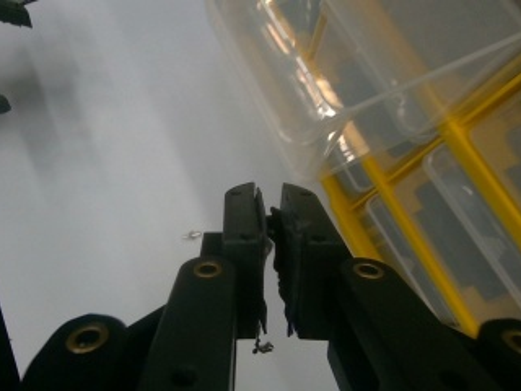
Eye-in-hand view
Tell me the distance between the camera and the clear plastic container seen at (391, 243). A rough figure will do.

The camera is separated from the clear plastic container seen at (391, 243) by 0.28 meters.

